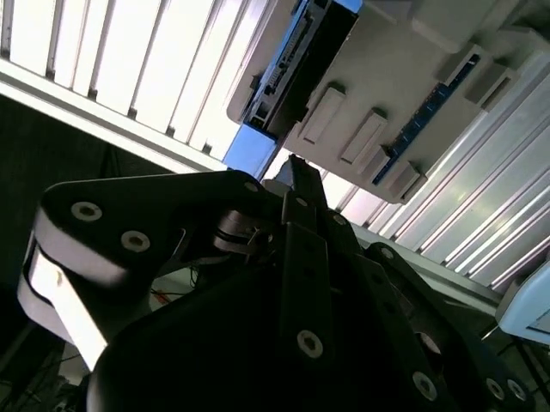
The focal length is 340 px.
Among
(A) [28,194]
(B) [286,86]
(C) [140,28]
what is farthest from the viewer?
(A) [28,194]

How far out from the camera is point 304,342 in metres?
0.065

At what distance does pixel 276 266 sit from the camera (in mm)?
88

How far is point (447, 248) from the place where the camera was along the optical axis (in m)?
0.405

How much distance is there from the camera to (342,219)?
12.9 cm

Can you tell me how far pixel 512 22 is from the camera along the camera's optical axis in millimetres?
267

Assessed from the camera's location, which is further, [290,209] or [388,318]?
[290,209]

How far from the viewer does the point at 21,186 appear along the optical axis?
52.95 inches

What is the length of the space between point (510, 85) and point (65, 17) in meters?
0.379

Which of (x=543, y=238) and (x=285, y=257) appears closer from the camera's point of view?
(x=285, y=257)

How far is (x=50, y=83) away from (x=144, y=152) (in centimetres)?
10.4

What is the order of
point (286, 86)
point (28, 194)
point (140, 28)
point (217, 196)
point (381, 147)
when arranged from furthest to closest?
point (28, 194)
point (381, 147)
point (140, 28)
point (286, 86)
point (217, 196)

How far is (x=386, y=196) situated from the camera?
1.187 feet

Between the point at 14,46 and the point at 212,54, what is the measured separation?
0.180 meters

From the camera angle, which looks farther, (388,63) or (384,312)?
(388,63)

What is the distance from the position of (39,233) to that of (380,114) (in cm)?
29.8

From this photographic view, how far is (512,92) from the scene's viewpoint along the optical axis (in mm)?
305

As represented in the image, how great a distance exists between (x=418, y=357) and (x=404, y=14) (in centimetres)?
28.2

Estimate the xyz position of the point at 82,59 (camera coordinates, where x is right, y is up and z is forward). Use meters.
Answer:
(-0.175, 0.132, 0.308)

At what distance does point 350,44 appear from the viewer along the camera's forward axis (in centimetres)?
28.4

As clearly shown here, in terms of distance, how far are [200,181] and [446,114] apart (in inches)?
11.25

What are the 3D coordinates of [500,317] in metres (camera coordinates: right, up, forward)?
(0.286, -0.143, 0.424)

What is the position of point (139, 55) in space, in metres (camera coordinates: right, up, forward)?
(-0.121, 0.134, 0.304)
